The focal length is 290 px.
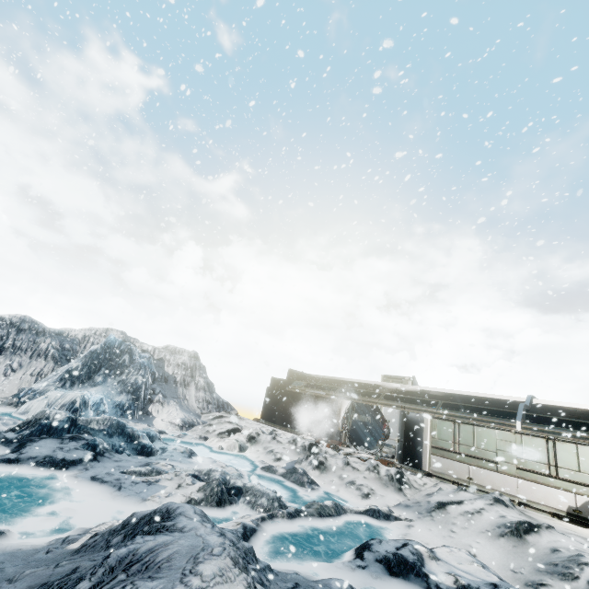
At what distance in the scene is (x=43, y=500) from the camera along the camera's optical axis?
7.28 m

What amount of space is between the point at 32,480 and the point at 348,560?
865 cm

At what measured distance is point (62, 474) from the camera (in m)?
8.58

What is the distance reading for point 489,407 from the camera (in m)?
15.0

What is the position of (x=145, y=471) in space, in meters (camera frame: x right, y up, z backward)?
(-4.71, -5.62, -9.34)

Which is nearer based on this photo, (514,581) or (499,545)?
(514,581)

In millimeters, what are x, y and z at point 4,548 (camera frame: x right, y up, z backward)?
(-4957, -4328, -5027)

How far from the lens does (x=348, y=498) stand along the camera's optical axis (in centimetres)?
1175

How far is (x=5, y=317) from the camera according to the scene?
20609 millimetres

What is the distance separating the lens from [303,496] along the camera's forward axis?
11125mm

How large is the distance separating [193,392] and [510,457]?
21.4 metres

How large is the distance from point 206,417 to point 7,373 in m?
12.9

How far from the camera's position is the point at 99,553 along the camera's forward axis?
13.2 ft

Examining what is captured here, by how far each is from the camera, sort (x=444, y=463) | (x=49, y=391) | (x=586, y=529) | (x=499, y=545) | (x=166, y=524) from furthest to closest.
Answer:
(x=49, y=391)
(x=444, y=463)
(x=586, y=529)
(x=499, y=545)
(x=166, y=524)

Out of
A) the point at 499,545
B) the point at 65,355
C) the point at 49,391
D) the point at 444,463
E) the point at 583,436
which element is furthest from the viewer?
the point at 65,355

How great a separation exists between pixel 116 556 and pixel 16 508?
603 centimetres

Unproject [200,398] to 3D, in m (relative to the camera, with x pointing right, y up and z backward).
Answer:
(-7.79, -8.55, -24.33)

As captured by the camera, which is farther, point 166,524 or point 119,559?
point 166,524

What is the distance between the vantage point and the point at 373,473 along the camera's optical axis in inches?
525

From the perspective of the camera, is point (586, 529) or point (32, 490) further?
point (586, 529)

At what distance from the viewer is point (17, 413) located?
563 inches

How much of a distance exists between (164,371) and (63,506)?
1899 centimetres

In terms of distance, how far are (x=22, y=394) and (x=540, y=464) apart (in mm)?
25753
